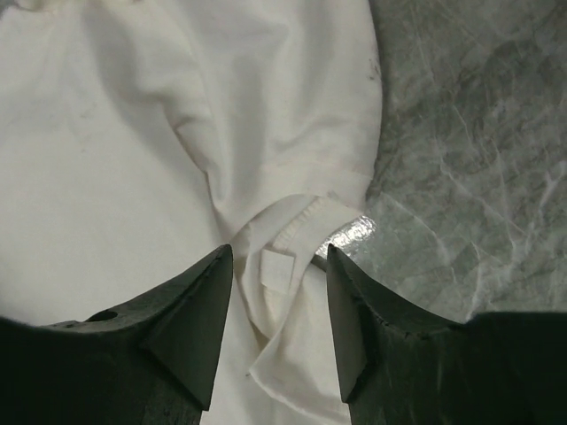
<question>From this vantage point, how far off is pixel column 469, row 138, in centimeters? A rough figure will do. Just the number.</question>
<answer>20</answer>
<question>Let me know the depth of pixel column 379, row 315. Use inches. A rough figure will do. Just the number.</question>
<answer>3</answer>
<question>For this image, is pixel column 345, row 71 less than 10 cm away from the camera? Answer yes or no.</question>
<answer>No</answer>
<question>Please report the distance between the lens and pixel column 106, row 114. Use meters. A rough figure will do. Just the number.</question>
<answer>0.26</answer>
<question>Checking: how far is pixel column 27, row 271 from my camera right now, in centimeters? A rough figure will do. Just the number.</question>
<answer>37</answer>
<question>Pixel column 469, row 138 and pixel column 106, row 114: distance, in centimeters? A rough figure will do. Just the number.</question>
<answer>25</answer>
